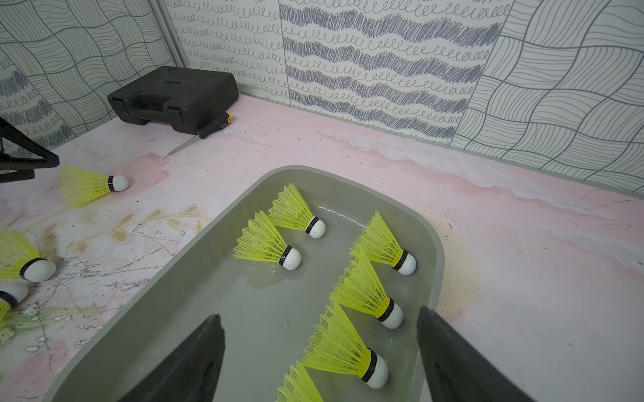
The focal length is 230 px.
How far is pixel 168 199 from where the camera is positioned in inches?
15.41

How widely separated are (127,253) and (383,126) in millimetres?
535

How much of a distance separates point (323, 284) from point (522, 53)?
0.45m

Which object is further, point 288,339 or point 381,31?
point 381,31

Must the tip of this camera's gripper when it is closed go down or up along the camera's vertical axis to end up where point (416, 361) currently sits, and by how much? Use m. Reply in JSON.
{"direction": "down", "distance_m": 0.075}

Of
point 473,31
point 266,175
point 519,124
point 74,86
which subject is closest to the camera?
point 266,175

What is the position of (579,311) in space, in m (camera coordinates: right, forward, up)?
(0.305, 0.263, -0.126)

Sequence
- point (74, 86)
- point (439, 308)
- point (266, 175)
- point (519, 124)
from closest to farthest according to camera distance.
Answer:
1. point (439, 308)
2. point (266, 175)
3. point (519, 124)
4. point (74, 86)

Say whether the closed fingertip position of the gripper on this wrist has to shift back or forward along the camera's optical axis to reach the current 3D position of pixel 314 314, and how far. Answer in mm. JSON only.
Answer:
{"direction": "forward", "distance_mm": 169}

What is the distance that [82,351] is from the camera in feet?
0.64

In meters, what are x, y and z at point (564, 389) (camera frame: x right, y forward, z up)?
(0.239, 0.219, -0.176)

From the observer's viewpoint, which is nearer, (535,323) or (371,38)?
(535,323)

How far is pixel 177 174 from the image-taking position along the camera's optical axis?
43.4cm

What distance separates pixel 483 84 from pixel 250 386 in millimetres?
541

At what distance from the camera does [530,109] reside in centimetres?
39.1

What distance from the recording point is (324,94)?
56.2 centimetres

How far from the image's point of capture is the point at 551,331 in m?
0.25

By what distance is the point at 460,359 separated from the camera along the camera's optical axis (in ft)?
0.22

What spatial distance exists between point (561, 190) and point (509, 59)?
0.740ft

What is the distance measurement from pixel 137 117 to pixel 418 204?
637 millimetres

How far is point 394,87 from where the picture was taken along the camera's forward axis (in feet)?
1.55

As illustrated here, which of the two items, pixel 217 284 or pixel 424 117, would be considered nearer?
pixel 217 284

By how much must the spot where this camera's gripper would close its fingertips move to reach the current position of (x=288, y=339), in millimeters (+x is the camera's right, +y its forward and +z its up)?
(-34, 153, -97)

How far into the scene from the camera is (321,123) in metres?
0.54

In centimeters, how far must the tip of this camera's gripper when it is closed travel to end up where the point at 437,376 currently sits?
4.6

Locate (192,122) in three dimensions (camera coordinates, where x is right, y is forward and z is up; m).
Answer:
(-0.275, 0.488, 0.151)

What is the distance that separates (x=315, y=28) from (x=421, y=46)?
21.8 cm
